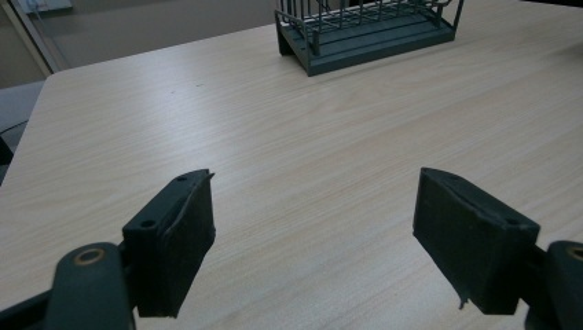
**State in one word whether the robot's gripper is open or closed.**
Open

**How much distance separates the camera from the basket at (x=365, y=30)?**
Somewhere near 42.6cm.

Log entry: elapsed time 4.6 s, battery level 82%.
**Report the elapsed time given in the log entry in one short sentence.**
The elapsed time is 4.6 s.

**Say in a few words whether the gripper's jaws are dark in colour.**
Yes, they are dark.

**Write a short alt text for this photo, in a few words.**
Gripper over a wooden table near a wire rack

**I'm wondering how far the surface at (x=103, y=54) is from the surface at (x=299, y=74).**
Close to 151.9cm.

